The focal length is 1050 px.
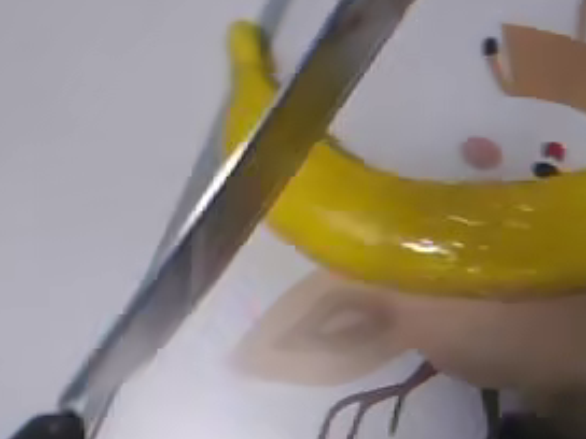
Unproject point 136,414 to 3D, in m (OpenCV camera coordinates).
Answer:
(-0.052, 0.065, 0.350)

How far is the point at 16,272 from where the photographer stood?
1.225 feet

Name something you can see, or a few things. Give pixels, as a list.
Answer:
- blade (307, 140)

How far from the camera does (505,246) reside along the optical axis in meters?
0.310

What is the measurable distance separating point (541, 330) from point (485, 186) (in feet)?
0.170

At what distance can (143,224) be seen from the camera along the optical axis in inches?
14.54

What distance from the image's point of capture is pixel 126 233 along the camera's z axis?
0.370m

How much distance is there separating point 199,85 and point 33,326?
10.3cm

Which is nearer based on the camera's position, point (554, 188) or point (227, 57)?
point (554, 188)

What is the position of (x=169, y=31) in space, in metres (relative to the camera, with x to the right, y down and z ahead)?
(-0.045, -0.069, 0.383)

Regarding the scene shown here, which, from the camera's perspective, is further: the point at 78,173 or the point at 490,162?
the point at 78,173

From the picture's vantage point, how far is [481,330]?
1.113 ft

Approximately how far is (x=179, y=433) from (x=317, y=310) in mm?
61

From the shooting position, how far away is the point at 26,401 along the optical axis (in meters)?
0.363

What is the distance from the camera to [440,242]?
31.3 centimetres

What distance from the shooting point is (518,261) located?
1.015ft

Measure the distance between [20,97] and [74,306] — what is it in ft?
0.266

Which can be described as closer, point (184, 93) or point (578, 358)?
point (578, 358)
